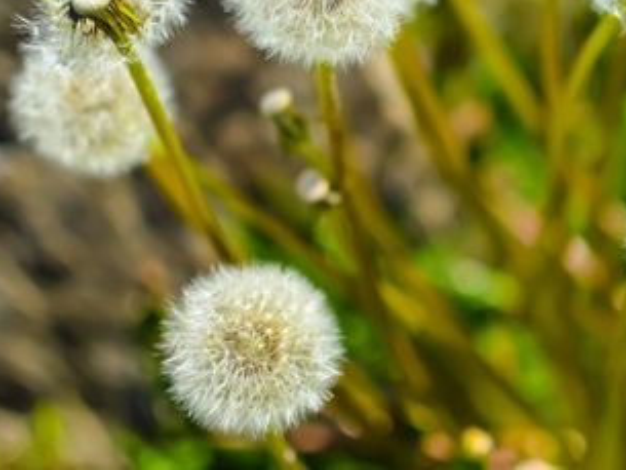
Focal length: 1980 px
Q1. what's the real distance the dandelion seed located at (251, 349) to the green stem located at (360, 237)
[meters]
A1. 0.070

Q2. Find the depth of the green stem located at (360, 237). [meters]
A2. 0.498

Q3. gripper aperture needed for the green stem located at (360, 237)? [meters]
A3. 0.003

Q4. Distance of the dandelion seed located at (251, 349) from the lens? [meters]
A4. 0.434

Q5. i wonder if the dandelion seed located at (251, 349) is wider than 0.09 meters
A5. No

